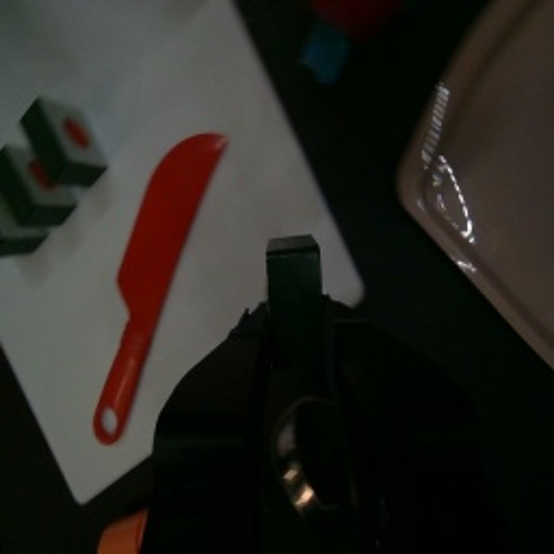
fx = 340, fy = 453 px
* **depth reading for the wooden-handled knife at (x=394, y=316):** not visible
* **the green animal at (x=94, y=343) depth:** can't see any green animal
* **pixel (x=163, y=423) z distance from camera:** 7.2 centimeters
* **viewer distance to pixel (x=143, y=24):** 22.8 centimeters
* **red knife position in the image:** (x=161, y=252)
